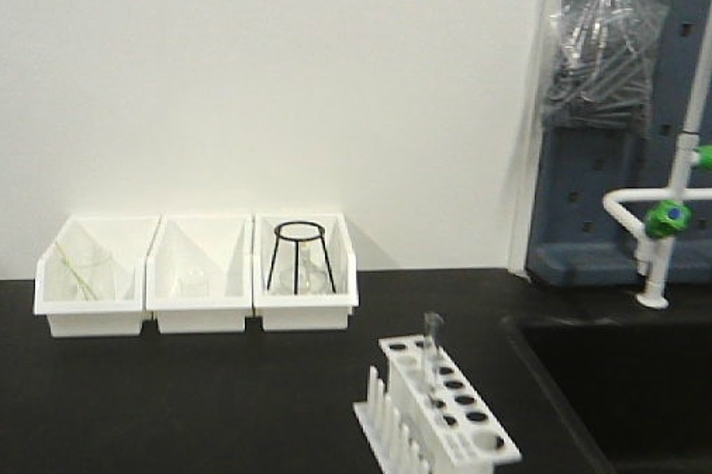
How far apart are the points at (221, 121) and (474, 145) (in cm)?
41.7
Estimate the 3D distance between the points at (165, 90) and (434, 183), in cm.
46.3
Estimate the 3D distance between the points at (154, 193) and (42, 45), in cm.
27.6
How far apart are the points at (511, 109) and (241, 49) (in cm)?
44.6
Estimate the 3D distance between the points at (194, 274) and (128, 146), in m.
0.239
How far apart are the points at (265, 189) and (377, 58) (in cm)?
27.5
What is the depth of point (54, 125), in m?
1.120
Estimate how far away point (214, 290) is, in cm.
119.7
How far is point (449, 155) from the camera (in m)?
1.164
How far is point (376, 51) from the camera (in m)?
1.097
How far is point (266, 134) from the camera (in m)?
1.141
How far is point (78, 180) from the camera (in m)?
1.158
